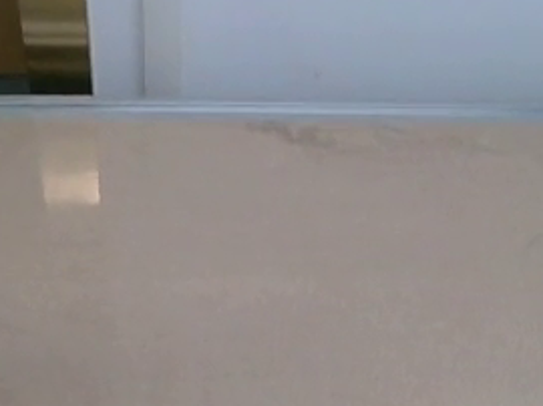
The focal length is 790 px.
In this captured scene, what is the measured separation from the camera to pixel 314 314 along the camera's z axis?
35.6cm

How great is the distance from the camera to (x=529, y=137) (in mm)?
498

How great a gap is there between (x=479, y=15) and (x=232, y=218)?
0.903 ft

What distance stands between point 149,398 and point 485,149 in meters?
0.269

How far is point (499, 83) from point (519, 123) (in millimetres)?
110

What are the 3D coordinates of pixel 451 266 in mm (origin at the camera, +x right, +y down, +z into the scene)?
(88, 32, 392)

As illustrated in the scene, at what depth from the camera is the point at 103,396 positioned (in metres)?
0.308

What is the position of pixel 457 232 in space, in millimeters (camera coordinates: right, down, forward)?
(96, 16, 414)

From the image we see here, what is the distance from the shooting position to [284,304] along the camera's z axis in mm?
360

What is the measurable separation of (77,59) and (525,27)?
32.3 centimetres

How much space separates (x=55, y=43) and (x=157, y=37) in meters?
0.074

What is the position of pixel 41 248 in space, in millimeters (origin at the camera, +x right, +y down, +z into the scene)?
(-113, 22, 379)

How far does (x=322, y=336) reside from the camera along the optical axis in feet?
1.135

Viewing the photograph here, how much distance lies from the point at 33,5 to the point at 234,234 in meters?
0.257

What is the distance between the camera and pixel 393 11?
1.878 feet

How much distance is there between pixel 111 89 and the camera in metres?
0.592

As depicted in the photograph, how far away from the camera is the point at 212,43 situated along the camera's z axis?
22.79 inches

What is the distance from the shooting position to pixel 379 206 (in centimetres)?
42.8
